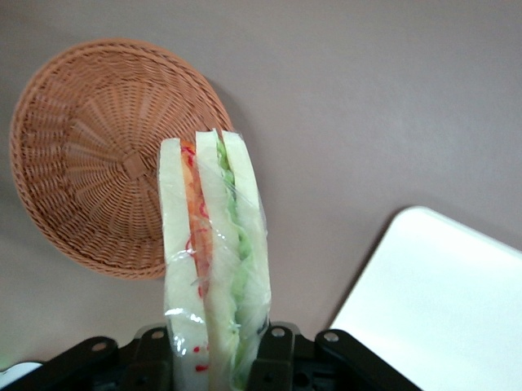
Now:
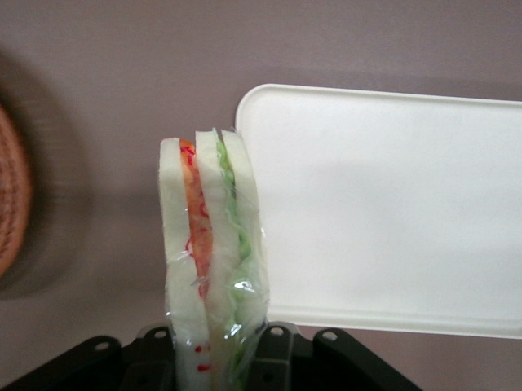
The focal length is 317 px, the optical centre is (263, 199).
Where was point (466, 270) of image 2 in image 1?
out of view
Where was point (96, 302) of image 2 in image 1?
hidden
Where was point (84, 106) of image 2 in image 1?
[282, 165]
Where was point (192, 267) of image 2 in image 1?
moved
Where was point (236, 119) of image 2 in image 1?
[392, 220]
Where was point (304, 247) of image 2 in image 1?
[396, 326]
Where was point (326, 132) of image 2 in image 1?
[452, 254]
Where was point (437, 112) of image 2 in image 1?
out of view
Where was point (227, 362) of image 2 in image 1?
moved
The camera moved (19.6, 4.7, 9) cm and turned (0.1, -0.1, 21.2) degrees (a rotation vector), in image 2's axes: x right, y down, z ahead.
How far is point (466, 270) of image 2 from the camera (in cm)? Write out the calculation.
Same point in image 1: out of view, so can't triangulate
Depth ≈ 36.1 cm
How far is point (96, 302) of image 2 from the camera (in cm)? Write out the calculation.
Same point in image 1: hidden, so can't triangulate
Depth ≈ 38.1 cm
